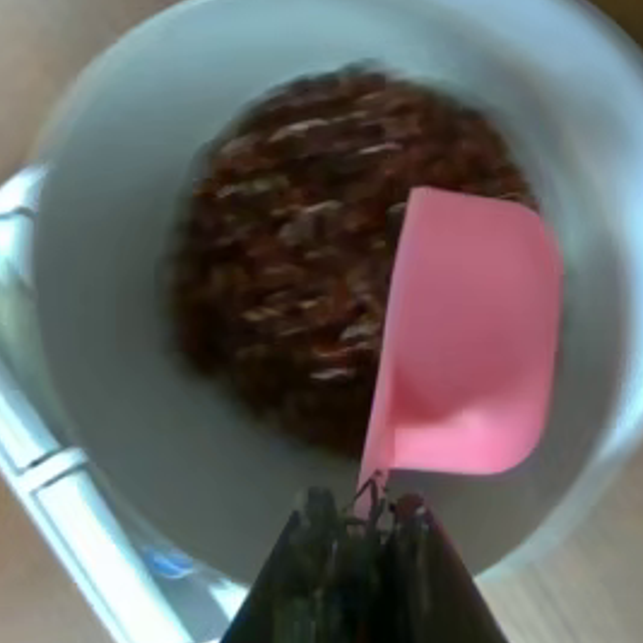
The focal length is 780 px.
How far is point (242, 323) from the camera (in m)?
0.183
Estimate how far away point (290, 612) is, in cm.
6.5
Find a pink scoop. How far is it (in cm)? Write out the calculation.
Location: (473, 309)
Edge pixels: (449, 470), (493, 201)
Span in the image = √((493 − 449)² + (470 − 201)²) = 273 px
True span ≈ 4.3 cm
Distance = focal length × true span / span in the image = 780 × 4.3 / 273 = 12.3 cm
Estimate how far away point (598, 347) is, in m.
0.148
